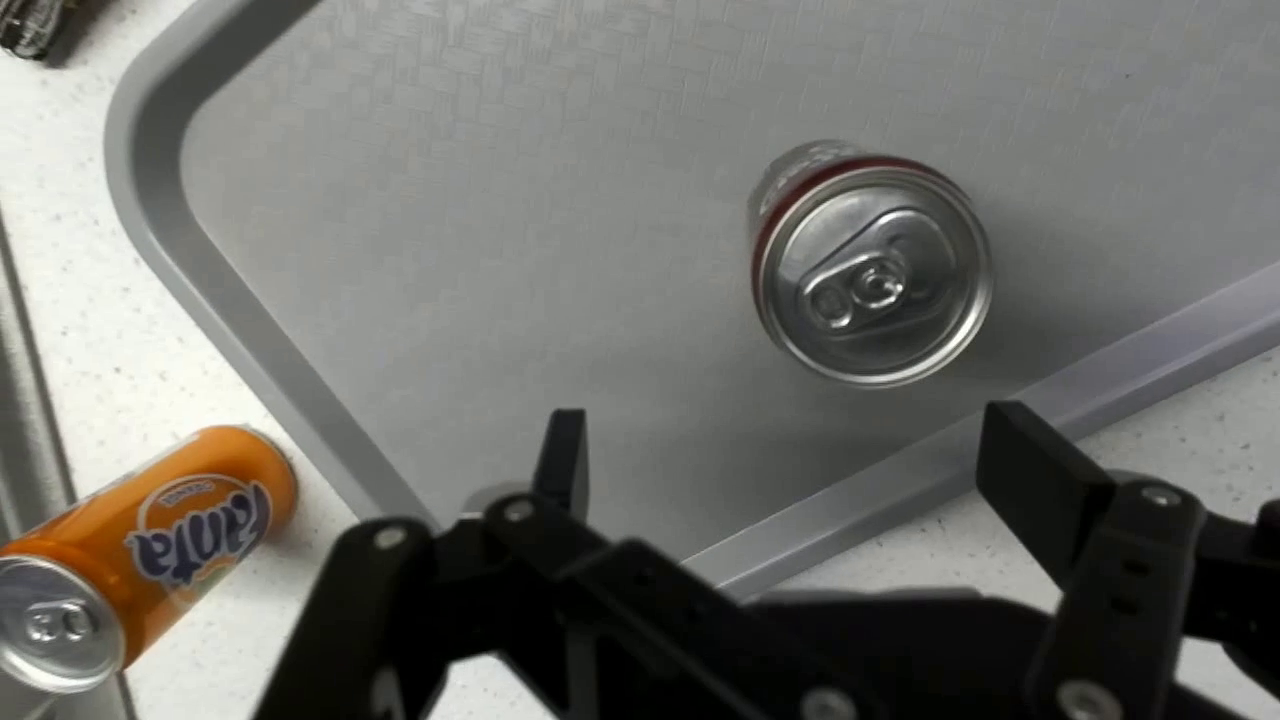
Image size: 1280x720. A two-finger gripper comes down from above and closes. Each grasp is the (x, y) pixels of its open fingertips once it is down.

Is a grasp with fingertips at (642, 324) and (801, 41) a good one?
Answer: No

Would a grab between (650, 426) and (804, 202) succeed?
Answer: No

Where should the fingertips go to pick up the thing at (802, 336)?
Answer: [[742, 340], [977, 161]]

